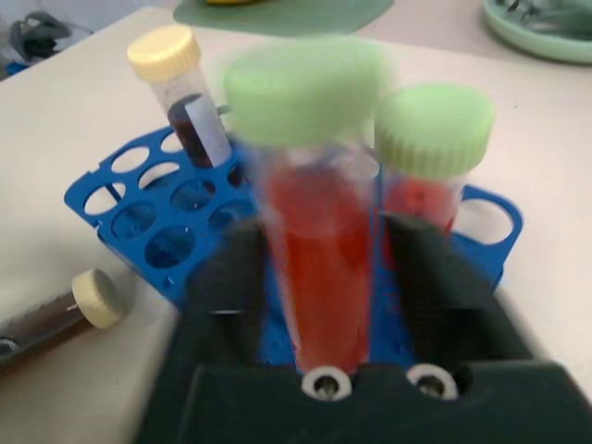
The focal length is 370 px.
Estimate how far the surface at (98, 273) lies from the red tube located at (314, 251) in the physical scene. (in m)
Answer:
Estimated: 0.161 m.
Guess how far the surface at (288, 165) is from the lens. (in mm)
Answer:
Somewhere near 98 mm.
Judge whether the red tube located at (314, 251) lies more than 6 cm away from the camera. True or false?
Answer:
true
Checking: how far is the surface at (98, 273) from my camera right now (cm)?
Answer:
Estimated at 21.1 cm.
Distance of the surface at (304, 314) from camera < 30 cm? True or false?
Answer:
true
